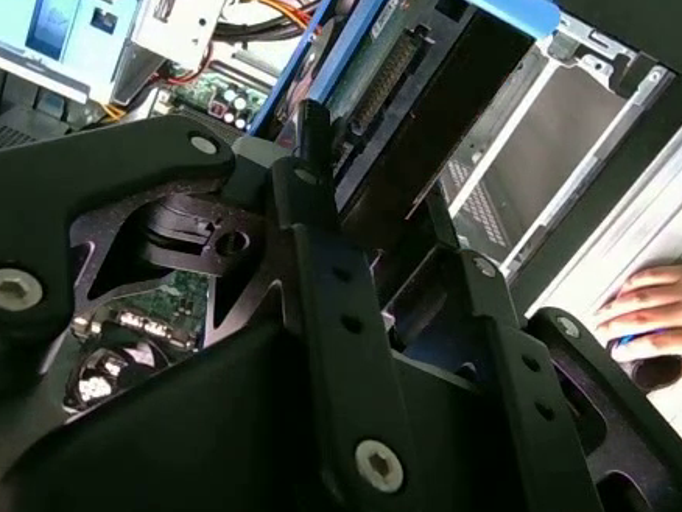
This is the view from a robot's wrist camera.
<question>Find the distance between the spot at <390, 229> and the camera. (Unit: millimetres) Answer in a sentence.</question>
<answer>Along the camera's viewing axis, the spot at <390, 229> is 134 mm out.</answer>
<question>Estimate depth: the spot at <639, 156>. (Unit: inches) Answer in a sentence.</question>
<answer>In camera coordinates, the spot at <639, 156> has a depth of 11.8 in.</answer>
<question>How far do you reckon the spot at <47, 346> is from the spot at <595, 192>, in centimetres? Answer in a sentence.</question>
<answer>Measured in 3D, the distance from the spot at <47, 346> to the spot at <595, 192> is 29.5 cm.</answer>
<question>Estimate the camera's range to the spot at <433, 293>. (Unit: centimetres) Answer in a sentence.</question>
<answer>The camera sees the spot at <433, 293> at a depth of 12.8 cm.</answer>
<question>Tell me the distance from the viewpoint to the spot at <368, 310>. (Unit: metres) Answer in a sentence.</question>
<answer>The estimated depth of the spot at <368, 310> from the camera is 0.089 m.</answer>
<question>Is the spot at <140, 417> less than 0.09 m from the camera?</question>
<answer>Yes</answer>
